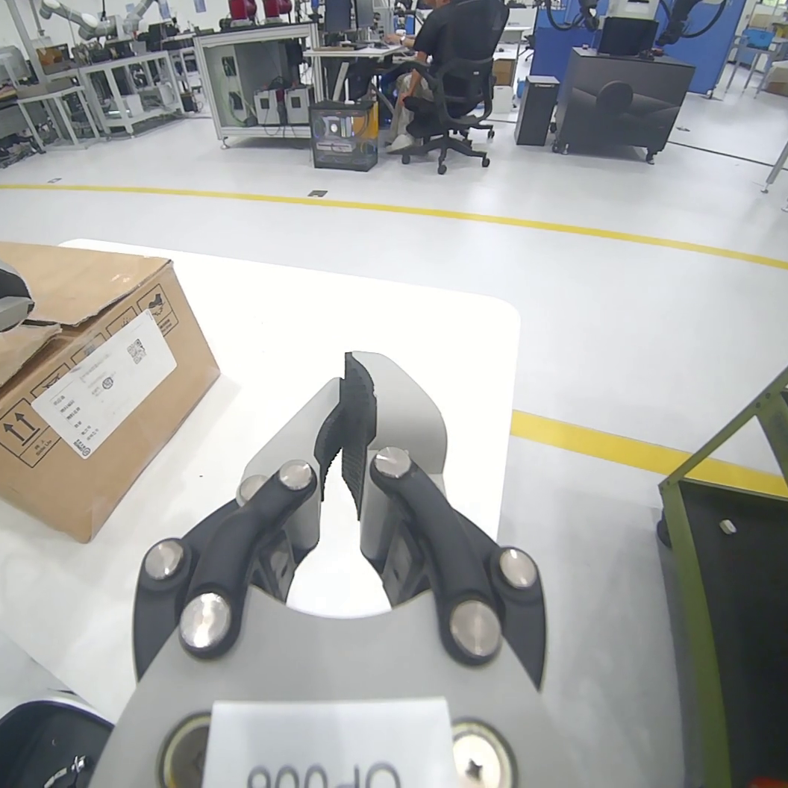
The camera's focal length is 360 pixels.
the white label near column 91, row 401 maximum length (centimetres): 12.6
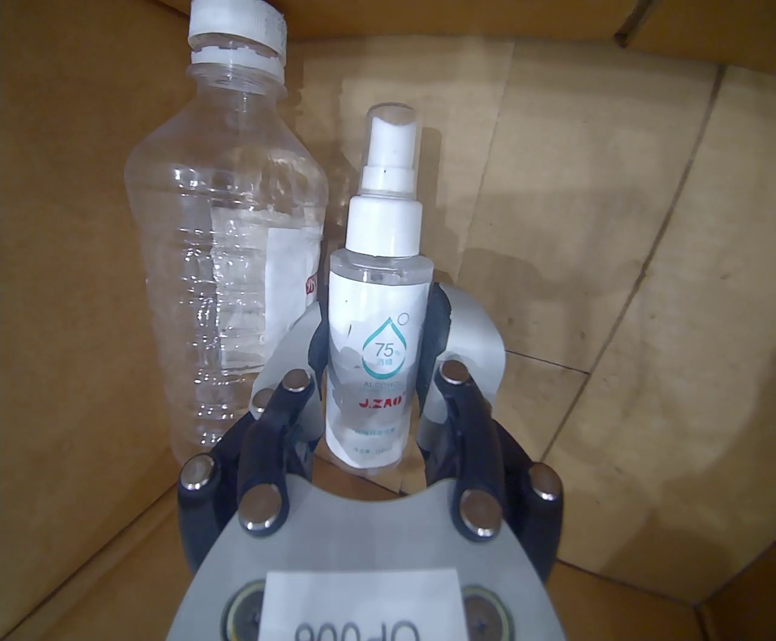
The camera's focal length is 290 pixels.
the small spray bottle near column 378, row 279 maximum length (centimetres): 13.7
